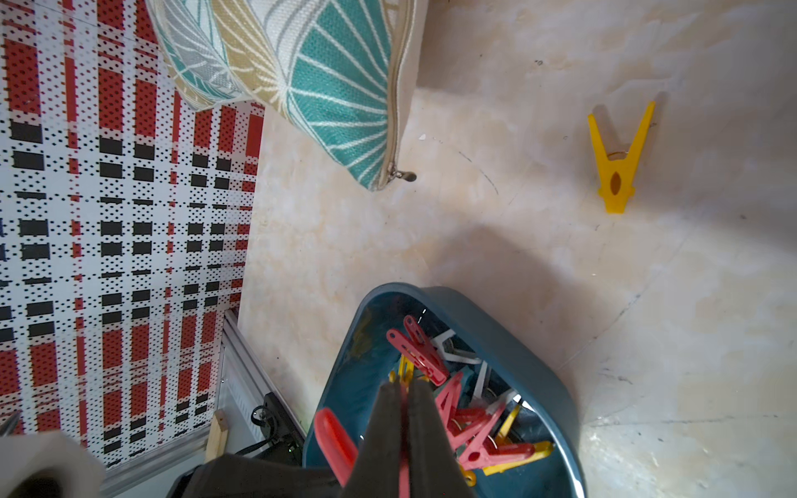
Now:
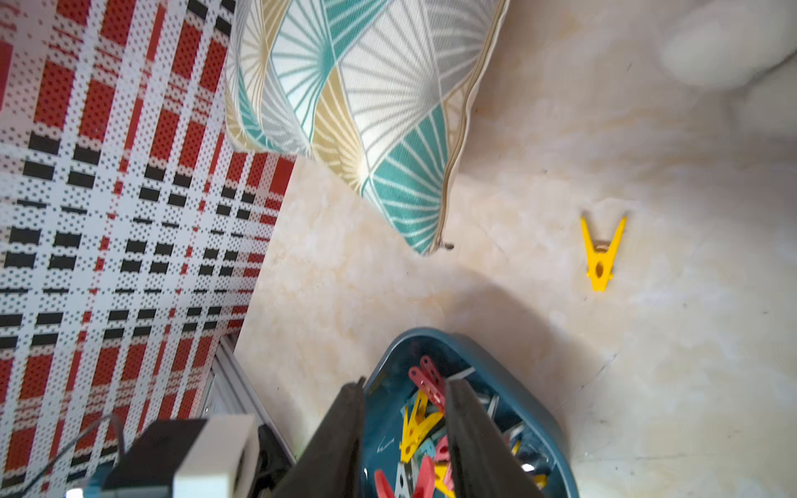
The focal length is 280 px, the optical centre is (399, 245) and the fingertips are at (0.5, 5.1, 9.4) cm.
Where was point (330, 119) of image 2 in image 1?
[229, 20]
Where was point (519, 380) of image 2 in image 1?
[515, 336]
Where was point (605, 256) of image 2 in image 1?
[623, 163]
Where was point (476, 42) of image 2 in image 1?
out of view
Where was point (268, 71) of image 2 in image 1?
out of view
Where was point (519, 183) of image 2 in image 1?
[506, 87]
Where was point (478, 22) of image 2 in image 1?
out of view
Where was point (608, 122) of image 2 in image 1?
out of view
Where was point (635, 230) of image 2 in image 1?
[667, 121]
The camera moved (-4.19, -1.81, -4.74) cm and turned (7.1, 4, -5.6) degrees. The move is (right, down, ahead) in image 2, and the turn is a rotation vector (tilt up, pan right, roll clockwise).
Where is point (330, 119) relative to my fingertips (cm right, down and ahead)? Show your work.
Match in image 1: (229, 20)
Lens distortion: small
With the camera's turn undone = (229, 20) rotated by (-7.1, -4, 5.6) degrees = (239, 50)
Disparity in x = 239 - 330 = -91 px
Pixels from centre = 239 - 399 = -160 px
Depth = (focal length * move right - pixels from centre * move ahead) / disparity = (280 * (-4.19) - (-160) * (-4.74)) / (-91) = (-1173.2 - 758.4) / (-91) = -1931.6 / (-91) = 21.2 cm
Right of the camera ≈ -5.3 cm
Down from the camera ≈ -8.9 cm
From the fingertips = (right, down, depth) - fingertips = (-5.3, -8.9, 21.2) - (0.5, 5.1, 9.4) = (-5.8, -14.0, 11.8) cm
Between the fingers? no
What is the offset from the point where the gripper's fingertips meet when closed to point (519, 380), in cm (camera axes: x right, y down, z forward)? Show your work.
Match in image 1: (515, 336)
Lens distortion: small
With the camera's turn undone = (515, 336) rotated by (-7.1, -4, 5.6) degrees = (487, 384)
Disparity in x = 487 - 519 = -32 px
Pixels from centre = 487 - 399 = 88 px
Depth = (focal length * move right - pixels from centre * move ahead) / disparity = (280 * (-4.19) - 88 * (-4.74)) / (-32) = (-1173.2 - (-417.12)) / (-32) = -756.08 / (-32) = 23.6 cm
Right of the camera ≈ 10.0 cm
Down from the camera ≈ 10.6 cm
From the fingertips = (right, down, depth) - fingertips = (10.0, 10.6, 23.6) - (0.5, 5.1, 9.4) = (9.5, 5.5, 14.2) cm
Between the fingers? no
